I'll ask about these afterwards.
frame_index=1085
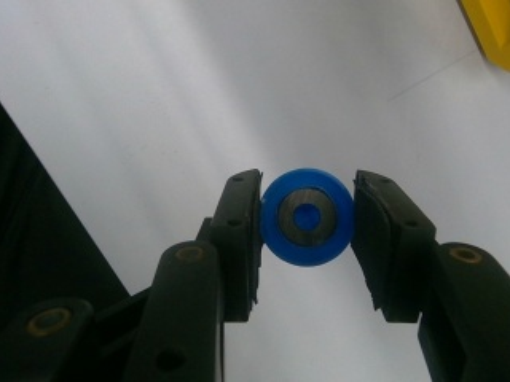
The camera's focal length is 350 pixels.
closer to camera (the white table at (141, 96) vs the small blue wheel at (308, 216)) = The small blue wheel
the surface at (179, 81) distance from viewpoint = 21.7cm
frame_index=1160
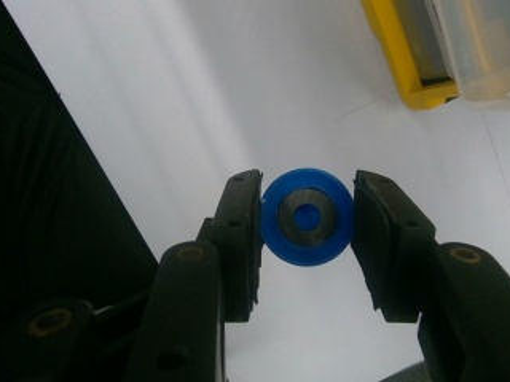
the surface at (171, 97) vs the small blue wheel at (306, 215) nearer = The small blue wheel at (306, 215)
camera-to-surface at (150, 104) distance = 31.2cm
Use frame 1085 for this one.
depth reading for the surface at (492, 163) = 21.8cm
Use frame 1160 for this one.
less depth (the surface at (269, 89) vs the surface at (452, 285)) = The surface at (452, 285)
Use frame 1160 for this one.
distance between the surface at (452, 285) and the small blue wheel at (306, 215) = 3.8cm
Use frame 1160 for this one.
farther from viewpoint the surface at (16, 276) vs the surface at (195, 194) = The surface at (16, 276)
